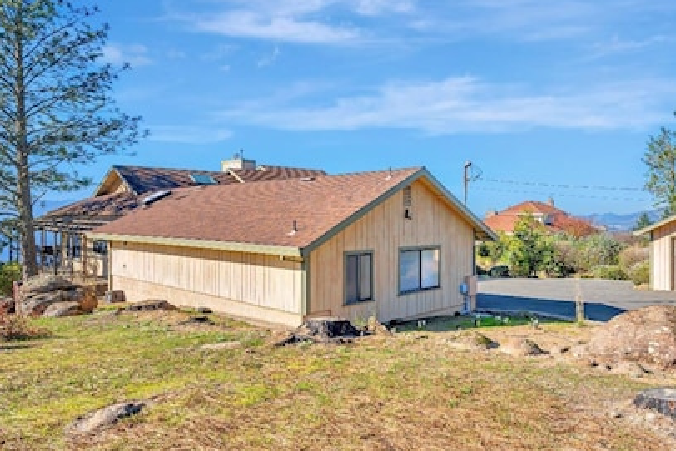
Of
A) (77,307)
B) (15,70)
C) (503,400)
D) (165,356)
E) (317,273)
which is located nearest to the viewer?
(503,400)

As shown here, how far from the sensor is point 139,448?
6.20 metres

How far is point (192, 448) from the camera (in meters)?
6.13

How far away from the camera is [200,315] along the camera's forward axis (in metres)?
16.0

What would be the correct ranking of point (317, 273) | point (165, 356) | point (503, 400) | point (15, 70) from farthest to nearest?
point (15, 70) > point (317, 273) > point (165, 356) > point (503, 400)

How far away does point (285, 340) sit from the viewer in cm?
1153

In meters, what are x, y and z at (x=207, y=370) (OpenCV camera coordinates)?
(-2.21, 2.51, 9.62)

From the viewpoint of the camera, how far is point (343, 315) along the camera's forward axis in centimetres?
1407

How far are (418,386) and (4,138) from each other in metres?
23.6

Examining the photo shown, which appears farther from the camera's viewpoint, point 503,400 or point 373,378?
point 373,378

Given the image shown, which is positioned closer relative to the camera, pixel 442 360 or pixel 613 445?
pixel 613 445

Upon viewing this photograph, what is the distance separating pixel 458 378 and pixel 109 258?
718 inches

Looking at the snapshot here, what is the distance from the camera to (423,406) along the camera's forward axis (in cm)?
720

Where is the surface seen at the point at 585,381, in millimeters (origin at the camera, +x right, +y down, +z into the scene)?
(3927, 2490, 8101)

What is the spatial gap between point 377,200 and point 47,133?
1839 cm

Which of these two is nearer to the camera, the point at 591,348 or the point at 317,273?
the point at 591,348

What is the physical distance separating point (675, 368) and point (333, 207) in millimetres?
8749

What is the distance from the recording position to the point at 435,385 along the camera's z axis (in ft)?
26.9

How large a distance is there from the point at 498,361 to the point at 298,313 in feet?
17.7

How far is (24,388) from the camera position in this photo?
9064 millimetres

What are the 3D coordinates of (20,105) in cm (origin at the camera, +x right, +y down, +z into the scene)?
(-1328, -506, 2485)

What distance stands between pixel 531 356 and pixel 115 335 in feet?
31.7

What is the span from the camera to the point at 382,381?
8454 millimetres
